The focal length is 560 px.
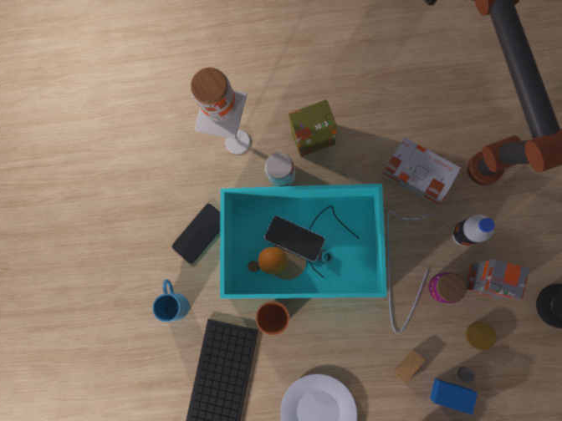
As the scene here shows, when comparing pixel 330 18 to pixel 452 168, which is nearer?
pixel 452 168

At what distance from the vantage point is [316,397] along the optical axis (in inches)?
53.37

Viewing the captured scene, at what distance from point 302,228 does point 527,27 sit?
0.773 meters

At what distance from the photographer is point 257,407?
1366mm

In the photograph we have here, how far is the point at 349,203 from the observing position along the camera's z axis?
55.85 inches

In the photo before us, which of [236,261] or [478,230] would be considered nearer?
[478,230]

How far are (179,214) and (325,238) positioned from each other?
0.384 meters

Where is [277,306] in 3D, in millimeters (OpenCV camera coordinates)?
(-10, 241, 1393)

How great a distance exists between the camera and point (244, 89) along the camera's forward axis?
1486 millimetres

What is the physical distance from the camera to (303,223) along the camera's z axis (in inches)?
55.90

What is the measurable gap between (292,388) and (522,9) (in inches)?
44.27

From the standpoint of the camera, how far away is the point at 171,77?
4.943 ft

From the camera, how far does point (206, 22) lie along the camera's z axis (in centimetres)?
152.2

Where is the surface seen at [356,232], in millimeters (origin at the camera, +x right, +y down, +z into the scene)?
(189, 56, 1407)

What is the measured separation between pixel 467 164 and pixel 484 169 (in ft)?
0.225

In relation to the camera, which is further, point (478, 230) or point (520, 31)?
point (478, 230)

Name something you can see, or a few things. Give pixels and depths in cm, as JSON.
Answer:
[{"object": "jar", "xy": [447, 287], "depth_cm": 128.0}, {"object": "phone", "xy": [198, 234], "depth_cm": 143.0}, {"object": "box", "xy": [421, 171], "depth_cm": 136.0}, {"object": "mug", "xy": [170, 306], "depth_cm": 141.3}]

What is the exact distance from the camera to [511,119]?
4.665 ft
